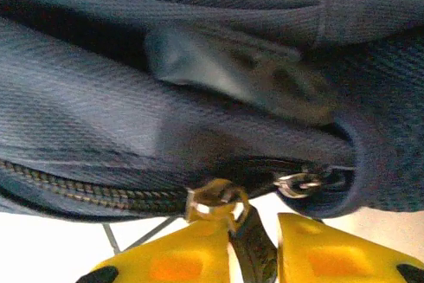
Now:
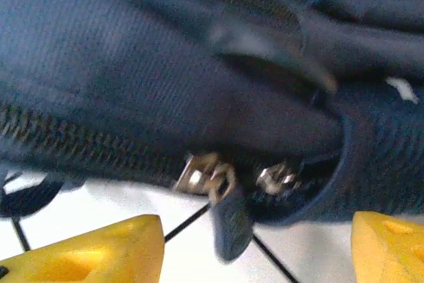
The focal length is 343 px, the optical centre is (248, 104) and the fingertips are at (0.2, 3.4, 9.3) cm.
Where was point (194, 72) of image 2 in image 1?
[143, 113]
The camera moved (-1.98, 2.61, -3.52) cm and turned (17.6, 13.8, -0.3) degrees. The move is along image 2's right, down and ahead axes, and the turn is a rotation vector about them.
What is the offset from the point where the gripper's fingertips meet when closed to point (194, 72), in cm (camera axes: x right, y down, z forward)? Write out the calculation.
Match in image 1: (143, 113)
Lens distortion: small
Without the rotation = (143, 113) rotated by (-17.6, -13.8, 0.3) degrees = (32, 230)
Shift in x = 32 − 194 = -162 px
Pixels from centre = 32 − 248 = -216 px
Depth = (focal length × move right − pixels from centre × move ahead) / shift = (343 × (-1.98) − (-216) × (-3.52)) / (-162) = (-679.14 − 760.32) / (-162) = -1439.46 / (-162) = 8.9 cm
Right of the camera = (x − centre x) × depth / focal length = (194 − 248) × 8.9 / 343 = -1.4 cm
Down from the camera = (y − centre y) × depth / focal length = (72 − 104) × 8.9 / 343 = -0.8 cm
From the fingertips = (right, down, depth) − fingertips = (-1.4, -0.8, 8.9) − (0.2, 3.4, 9.3) = (-1.6, -4.2, -0.4) cm
If I closed now, would that point be between the fingertips? no
